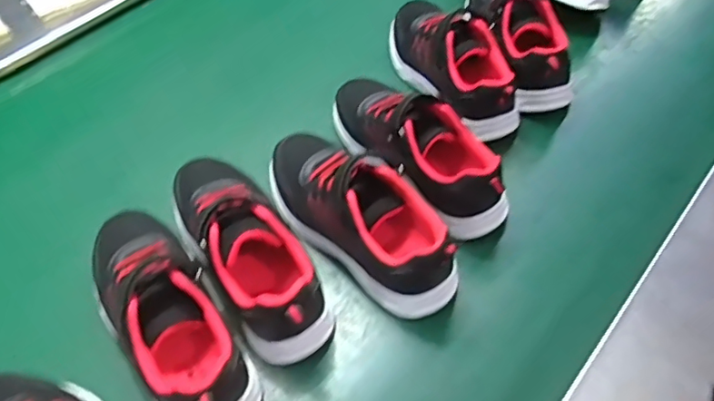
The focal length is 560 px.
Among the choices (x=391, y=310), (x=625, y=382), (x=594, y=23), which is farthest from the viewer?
(x=594, y=23)

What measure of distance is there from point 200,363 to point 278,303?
91mm

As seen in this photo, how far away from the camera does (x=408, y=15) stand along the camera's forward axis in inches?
28.66

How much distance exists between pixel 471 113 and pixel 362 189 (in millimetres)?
169

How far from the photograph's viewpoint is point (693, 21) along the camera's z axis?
0.793 metres

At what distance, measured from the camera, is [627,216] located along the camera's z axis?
24.06 inches

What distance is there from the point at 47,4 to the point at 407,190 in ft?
2.200

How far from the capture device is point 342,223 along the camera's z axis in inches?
19.54

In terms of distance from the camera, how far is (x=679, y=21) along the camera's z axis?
0.798 m

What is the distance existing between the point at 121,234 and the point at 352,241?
0.223 meters

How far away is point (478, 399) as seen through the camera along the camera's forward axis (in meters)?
0.468

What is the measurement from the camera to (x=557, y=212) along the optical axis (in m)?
0.602

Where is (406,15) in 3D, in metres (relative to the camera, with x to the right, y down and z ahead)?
(0.064, -0.240, 0.731)

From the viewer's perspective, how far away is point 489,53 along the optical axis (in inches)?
25.50

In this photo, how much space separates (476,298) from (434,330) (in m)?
0.051

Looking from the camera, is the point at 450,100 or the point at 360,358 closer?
the point at 360,358

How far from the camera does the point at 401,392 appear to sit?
0.472 metres

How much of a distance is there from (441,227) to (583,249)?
203 mm

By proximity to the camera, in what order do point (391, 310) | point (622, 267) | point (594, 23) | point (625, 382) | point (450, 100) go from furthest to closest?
point (594, 23), point (450, 100), point (622, 267), point (391, 310), point (625, 382)

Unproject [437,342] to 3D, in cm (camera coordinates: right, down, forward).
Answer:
(7.1, 12.5, 49.4)

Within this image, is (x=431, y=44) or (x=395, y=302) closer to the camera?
(x=395, y=302)

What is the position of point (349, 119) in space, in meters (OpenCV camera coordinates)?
(-0.009, -0.091, 0.627)

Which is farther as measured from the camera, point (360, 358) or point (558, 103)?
point (558, 103)
